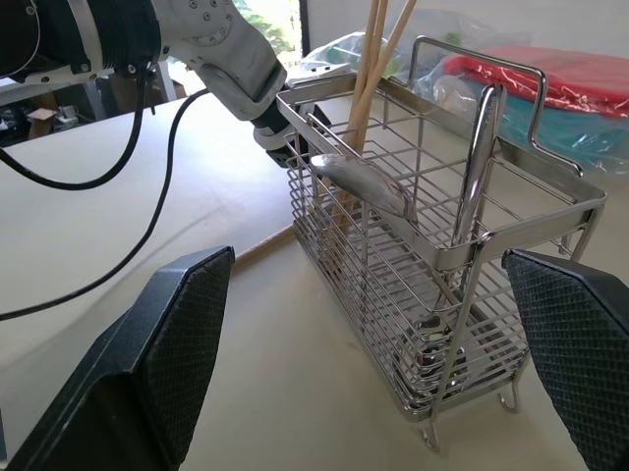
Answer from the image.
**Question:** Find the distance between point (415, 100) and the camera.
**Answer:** Depth: 0.257m.

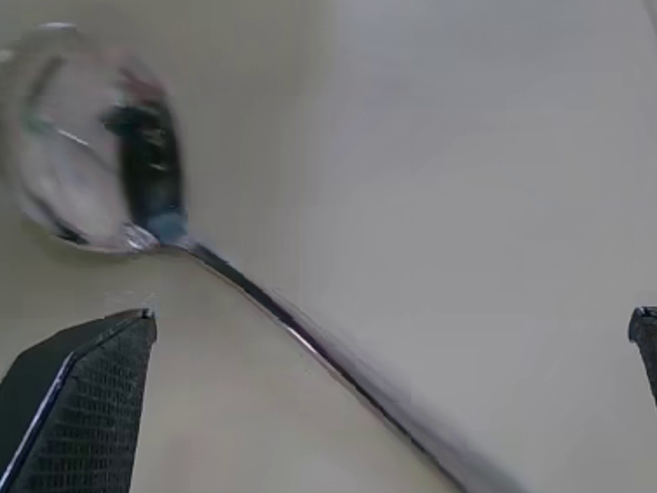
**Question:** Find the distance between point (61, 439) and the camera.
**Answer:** Depth: 0.067m.

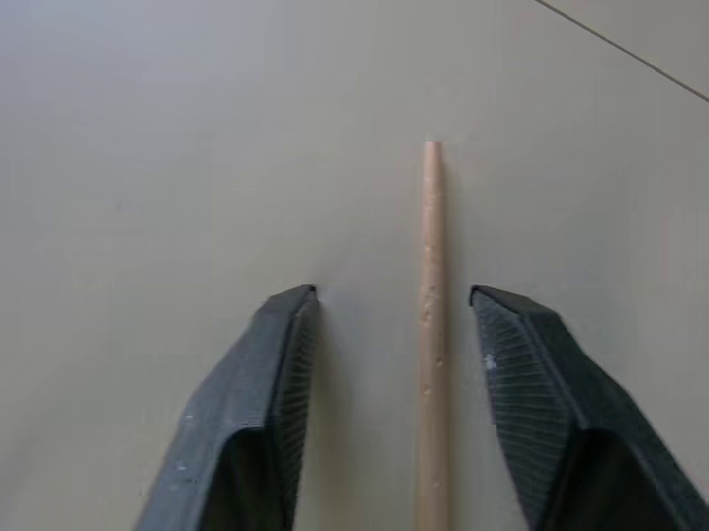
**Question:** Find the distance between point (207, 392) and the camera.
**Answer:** Depth: 0.066m.

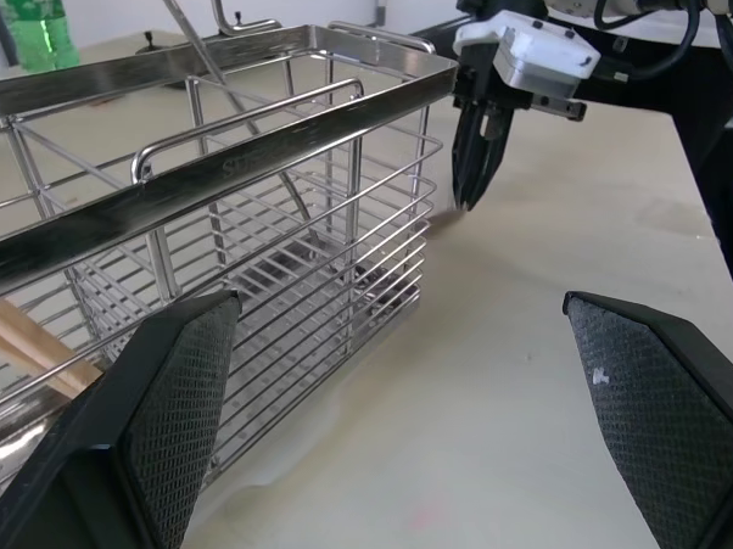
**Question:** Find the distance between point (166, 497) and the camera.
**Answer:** Depth: 0.066m.

